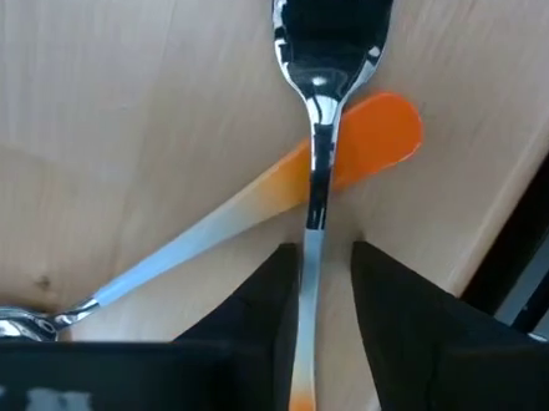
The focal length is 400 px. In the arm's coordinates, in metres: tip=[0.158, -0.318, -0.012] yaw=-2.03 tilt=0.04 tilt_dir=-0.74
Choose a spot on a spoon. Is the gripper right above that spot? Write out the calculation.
Spoon: pixel (179, 243)
Where the gripper would land: (319, 258)
Error right in the image ~ -0.039 m
Error up in the image ~ 0.003 m
Image right, in the arm's axes = (cos(yaw), sin(yaw)) = (cos(-2.03), sin(-2.03)) = (-0.443, -0.896)
Image up, in the arm's axes = (-sin(yaw), cos(yaw)) = (0.896, -0.443)
Move = error right * image right + error up * image up = -0.039 * (-0.443, -0.896) + 0.003 * (0.896, -0.443) = (0.020, 0.034) m
New position = tip + move = (0.158, -0.318) + (0.020, 0.034) = (0.178, -0.284) m
Length of the move = sqrt(0.020**2 + 0.034**2) = 0.039 m
Lined up (within 0.02 m)? 0.039 >= 0.02, so no
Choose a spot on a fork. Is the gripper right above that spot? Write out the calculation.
Fork: pixel (315, 125)
Where the gripper would land: (319, 258)
Error right in the image ~ -0.003 m
Error up in the image ~ 0.037 m
Image right, in the arm's axes = (cos(yaw), sin(yaw)) = (cos(-2.03), sin(-2.03)) = (-0.443, -0.896)
Image up, in the arm's axes = (-sin(yaw), cos(yaw)) = (0.896, -0.443)
Move = error right * image right + error up * image up = -0.003 * (-0.443, -0.896) + 0.037 * (0.896, -0.443) = (0.034, -0.014) m
New position = tip + move = (0.158, -0.318) + (0.034, -0.014) = (0.192, -0.332) m
Length of the move = sqrt(0.034**2 + (-0.014)**2) = 0.037 m
Lined up (within 0.02 m)? 0.037 >= 0.02, so no
